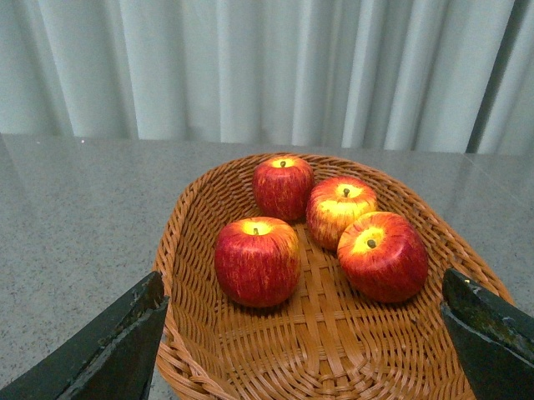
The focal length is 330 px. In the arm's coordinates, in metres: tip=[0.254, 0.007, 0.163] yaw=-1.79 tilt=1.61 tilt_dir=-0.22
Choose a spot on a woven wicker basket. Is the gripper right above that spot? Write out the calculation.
Woven wicker basket: pixel (192, 209)
Spot straight below the gripper: below the picture
Error right in the picture: about -0.077 m
Error up in the picture: about 0.201 m
Picture right, in the arm's axes = (cos(yaw), sin(yaw)) = (cos(-1.79), sin(-1.79)) = (-0.217, -0.976)
Picture up, in the arm's axes = (-sin(yaw), cos(yaw)) = (0.976, -0.217)
Move = error right * picture right + error up * picture up = -0.077 * (-0.217, -0.976) + 0.201 * (0.976, -0.217) = (0.213, 0.032) m
Target = tip + move = (0.254, 0.007) + (0.213, 0.032) = (0.467, 0.039) m
Length of the move = sqrt(0.213^2 + 0.032^2) = 0.215 m
Lined up (within 0.02 m)? 0.215 >= 0.02, so no
